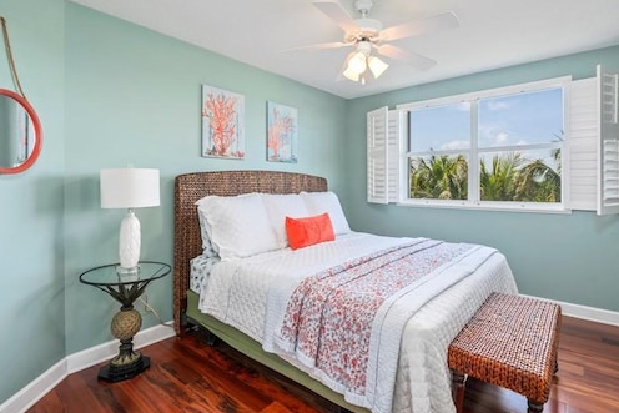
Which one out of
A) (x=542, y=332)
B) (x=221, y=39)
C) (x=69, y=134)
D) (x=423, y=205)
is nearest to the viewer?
(x=542, y=332)

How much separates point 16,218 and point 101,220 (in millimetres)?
507

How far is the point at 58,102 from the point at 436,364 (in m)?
2.67

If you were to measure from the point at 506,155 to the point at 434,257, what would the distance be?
5.81ft

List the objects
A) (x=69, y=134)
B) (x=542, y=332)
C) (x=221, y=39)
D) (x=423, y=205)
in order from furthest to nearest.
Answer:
1. (x=423, y=205)
2. (x=221, y=39)
3. (x=69, y=134)
4. (x=542, y=332)

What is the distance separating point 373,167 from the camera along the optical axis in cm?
420

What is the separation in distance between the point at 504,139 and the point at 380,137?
143 cm

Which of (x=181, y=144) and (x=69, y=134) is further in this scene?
(x=181, y=144)

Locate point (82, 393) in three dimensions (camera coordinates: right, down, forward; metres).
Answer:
(-1.34, 1.11, 2.12)

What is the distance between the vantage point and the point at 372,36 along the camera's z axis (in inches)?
77.6

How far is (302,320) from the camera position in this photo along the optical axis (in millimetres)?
1864

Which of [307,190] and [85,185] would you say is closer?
[85,185]

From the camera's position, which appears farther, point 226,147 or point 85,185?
point 226,147

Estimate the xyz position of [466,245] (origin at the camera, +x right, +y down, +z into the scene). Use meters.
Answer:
(1.39, 0.33, 2.80)

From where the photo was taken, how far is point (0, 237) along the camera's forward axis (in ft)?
6.09

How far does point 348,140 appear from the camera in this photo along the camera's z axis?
4.61 metres

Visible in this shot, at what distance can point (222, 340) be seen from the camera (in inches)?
99.8

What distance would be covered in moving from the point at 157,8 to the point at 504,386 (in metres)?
2.98

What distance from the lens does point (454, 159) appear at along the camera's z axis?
12.2 ft

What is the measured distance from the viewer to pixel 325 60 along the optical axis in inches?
123

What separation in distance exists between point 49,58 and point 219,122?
1270mm

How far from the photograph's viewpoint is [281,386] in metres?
2.13

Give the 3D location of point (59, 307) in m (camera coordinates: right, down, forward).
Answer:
(-1.60, 0.64, 2.26)
